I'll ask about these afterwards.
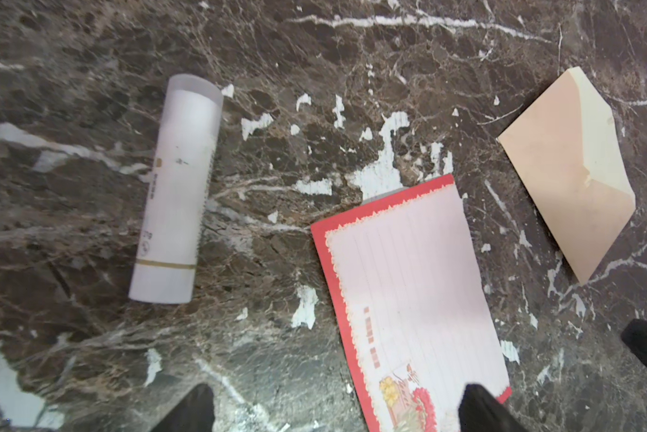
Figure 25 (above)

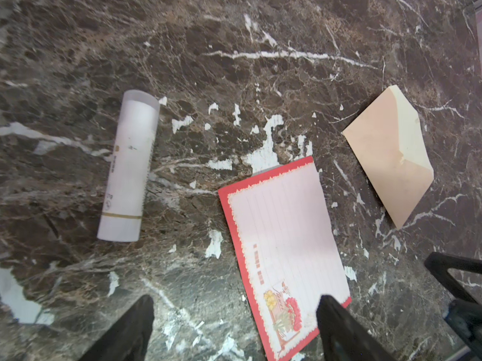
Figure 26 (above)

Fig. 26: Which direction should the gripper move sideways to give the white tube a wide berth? right
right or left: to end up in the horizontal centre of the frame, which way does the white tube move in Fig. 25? right
